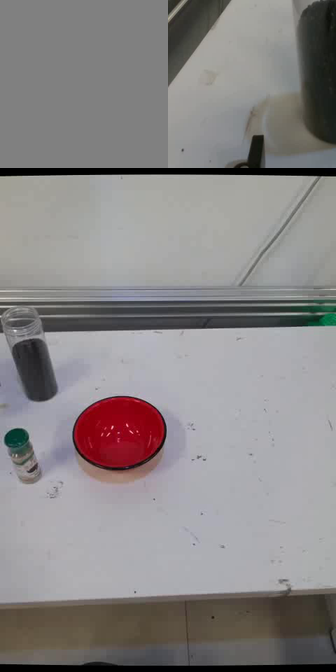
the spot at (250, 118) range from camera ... 0.31 metres.
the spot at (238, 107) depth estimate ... 0.32 metres.
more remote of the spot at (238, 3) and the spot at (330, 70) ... The spot at (238, 3).
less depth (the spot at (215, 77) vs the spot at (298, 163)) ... The spot at (298, 163).
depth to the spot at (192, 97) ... 0.34 metres.
